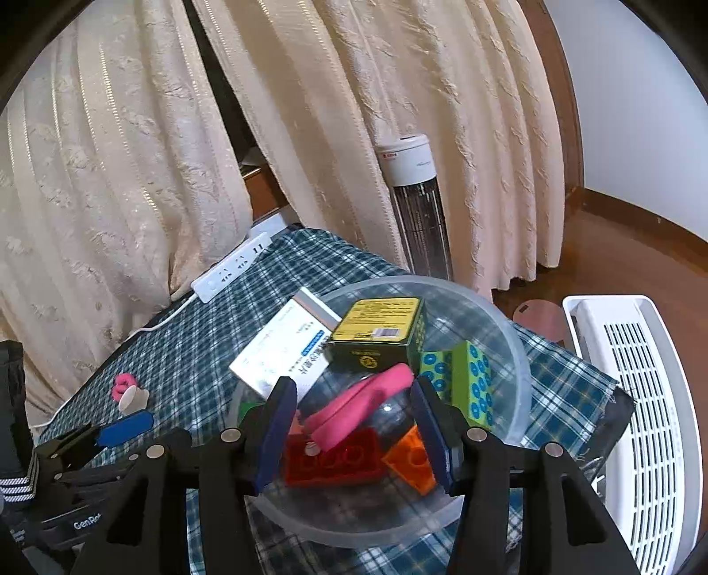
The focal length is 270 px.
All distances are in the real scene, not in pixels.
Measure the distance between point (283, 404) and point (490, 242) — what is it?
3.437 ft

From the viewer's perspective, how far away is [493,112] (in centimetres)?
64.6

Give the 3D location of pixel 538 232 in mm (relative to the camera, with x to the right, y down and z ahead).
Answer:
(870, -377, 1051)

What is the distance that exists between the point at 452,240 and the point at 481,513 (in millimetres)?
898

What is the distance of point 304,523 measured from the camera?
0.114 m

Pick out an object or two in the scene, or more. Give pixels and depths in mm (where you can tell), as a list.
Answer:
- pink roll [362, 406]: 162 mm
- clear plastic bowl [509, 327]
- dark green box [375, 327]: 206 mm
- white slatted appliance [633, 419]
- tower heater [417, 208]: 581 mm
- dotted green block [465, 381]: 158 mm

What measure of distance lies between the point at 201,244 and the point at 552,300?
4.510 feet

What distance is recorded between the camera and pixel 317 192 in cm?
57.7

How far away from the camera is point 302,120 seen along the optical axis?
445 millimetres

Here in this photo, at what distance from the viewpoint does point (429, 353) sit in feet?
0.658

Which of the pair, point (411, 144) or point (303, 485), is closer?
point (303, 485)

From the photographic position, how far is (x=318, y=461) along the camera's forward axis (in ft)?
0.514

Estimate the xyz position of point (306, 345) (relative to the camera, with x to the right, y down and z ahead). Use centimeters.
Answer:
(-4.2, 2.9, 23.1)

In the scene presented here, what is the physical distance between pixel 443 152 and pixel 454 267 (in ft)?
1.340

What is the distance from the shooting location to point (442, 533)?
4.39 inches

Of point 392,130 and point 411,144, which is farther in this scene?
point 392,130

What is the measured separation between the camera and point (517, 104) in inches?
24.91
